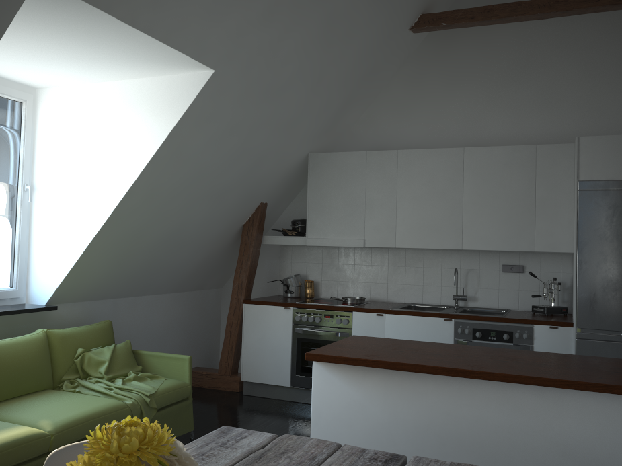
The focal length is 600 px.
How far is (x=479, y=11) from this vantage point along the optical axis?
17.3 ft

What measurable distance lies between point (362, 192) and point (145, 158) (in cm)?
221

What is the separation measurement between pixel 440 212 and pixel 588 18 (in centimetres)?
220

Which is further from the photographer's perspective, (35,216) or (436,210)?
(436,210)

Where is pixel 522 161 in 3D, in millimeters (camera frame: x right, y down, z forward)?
(1798, -613, 5057)

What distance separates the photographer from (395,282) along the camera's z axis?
5930 mm

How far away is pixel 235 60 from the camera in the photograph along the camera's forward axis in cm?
401

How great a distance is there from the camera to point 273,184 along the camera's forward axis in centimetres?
578

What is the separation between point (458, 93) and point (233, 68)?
2.59m

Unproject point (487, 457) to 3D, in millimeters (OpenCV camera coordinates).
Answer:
(777, 989, 2640)

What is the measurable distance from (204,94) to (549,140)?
3.20m

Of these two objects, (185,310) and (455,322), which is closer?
(455,322)

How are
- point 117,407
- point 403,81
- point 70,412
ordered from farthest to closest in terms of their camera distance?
1. point 403,81
2. point 117,407
3. point 70,412

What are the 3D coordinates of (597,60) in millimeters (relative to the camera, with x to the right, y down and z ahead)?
(2552, -1534, 5272)

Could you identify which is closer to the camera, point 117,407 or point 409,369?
point 409,369

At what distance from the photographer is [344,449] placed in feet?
6.40

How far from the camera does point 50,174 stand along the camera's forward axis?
4468 millimetres

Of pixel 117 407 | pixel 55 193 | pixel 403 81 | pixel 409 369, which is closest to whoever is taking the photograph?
pixel 409 369

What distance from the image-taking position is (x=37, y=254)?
177 inches

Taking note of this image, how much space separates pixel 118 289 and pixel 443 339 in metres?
2.76

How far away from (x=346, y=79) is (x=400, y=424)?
3.41 m

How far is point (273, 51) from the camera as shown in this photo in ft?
13.9

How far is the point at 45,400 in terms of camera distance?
3667mm
